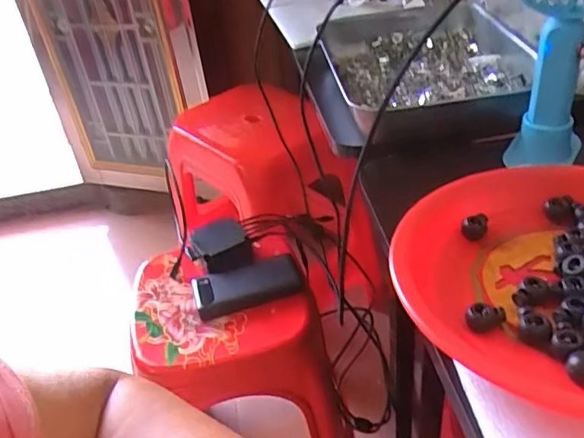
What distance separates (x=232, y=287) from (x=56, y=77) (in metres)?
0.930

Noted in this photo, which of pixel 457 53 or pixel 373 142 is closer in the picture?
pixel 373 142

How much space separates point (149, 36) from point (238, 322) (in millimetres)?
747

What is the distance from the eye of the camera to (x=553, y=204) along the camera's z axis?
0.420 meters

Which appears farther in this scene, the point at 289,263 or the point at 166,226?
the point at 166,226

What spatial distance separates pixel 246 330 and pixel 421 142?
0.385 metres

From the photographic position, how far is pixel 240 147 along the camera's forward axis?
1091 mm

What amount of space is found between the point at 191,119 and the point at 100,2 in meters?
0.354

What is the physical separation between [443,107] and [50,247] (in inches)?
57.95

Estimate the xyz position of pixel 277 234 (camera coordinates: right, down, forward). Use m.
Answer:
(-0.022, 0.025, 0.912)

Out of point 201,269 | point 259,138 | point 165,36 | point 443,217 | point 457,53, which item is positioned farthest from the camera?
point 165,36

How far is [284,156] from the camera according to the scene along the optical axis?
1.058 m

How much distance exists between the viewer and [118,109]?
1460 millimetres

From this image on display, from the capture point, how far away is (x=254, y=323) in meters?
0.795

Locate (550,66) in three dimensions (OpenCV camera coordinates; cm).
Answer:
(20.6, -12.2, 45.6)

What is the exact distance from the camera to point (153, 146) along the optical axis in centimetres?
152.6

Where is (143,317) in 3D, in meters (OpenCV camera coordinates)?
(-0.211, 0.140, 0.812)

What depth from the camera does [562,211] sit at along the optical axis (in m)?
0.415

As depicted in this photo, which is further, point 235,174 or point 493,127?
point 235,174

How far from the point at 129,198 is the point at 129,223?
0.082 metres

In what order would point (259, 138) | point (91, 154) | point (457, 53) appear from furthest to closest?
1. point (91, 154)
2. point (259, 138)
3. point (457, 53)

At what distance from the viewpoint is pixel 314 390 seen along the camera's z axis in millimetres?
784

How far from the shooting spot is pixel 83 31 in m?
1.329
